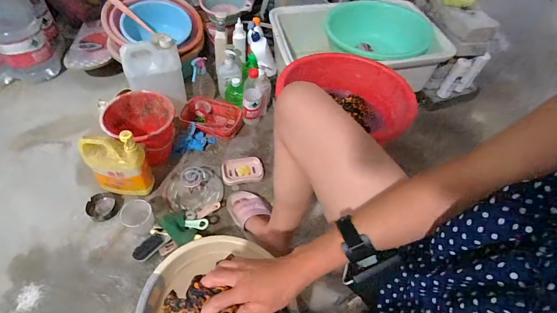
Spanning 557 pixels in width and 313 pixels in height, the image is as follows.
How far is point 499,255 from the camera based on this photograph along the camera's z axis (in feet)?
0.864

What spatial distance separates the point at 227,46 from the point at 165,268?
81.2 centimetres

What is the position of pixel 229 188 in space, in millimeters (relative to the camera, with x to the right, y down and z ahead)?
(-157, 99, 904)

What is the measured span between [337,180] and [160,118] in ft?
2.198

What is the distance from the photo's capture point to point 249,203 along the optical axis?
809mm

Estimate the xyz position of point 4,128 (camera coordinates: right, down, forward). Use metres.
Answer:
(-0.946, -0.098, 0.926)

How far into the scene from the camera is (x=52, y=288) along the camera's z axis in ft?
2.150

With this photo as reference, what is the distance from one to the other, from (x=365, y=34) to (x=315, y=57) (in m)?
0.464

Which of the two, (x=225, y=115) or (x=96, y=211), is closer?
(x=96, y=211)

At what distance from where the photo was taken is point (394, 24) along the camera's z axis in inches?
46.55

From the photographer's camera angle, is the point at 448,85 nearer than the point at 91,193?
No

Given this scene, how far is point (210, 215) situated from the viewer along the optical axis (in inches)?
31.28

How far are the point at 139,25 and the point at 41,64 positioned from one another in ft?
1.392

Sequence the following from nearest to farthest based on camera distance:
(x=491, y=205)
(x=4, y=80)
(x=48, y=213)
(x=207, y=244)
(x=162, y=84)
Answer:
(x=491, y=205) → (x=207, y=244) → (x=48, y=213) → (x=162, y=84) → (x=4, y=80)

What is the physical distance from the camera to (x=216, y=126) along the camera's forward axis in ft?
3.307

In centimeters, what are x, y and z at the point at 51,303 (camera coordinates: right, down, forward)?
(-53.1, 34.4, 63.7)

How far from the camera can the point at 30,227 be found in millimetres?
762

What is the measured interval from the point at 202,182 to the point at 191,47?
21.45 inches

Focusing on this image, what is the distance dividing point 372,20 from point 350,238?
41.55 inches

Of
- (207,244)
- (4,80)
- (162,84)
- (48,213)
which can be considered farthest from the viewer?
(4,80)

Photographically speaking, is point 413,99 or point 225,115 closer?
point 413,99

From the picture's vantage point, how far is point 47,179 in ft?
2.825

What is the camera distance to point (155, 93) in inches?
35.52
